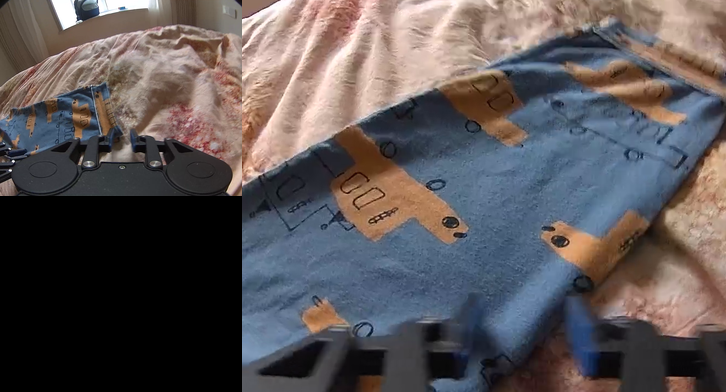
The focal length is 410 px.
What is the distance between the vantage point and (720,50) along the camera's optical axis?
0.30 m

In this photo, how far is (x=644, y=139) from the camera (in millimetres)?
229

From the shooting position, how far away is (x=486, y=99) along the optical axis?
255 mm

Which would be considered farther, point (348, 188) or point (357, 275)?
point (348, 188)

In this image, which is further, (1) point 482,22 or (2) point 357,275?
(1) point 482,22

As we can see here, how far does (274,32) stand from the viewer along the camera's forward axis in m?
0.34

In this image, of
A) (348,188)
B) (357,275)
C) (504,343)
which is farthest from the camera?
(348,188)

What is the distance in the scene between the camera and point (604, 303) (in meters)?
0.17

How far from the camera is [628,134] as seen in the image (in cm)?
23.4

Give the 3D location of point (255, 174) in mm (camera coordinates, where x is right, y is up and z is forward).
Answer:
(-152, 15, 237)

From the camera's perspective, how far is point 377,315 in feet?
0.56

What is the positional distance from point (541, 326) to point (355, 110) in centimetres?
19.4

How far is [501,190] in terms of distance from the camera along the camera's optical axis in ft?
0.70

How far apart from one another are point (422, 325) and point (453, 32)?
27.7cm

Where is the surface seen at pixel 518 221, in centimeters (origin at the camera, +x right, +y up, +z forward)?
(1.7, -1.3, 19.9)

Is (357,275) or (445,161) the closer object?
(357,275)

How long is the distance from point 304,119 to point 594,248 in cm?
21.5

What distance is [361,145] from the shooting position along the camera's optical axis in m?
0.23

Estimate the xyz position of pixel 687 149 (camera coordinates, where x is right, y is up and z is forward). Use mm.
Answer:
(123, 29, 222)

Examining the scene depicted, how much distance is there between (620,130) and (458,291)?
14.1cm

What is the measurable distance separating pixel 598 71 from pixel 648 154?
0.281 ft

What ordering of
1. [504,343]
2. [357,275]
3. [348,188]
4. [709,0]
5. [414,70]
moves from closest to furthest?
[504,343]
[357,275]
[348,188]
[414,70]
[709,0]

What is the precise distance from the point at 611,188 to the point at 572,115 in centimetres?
6.5
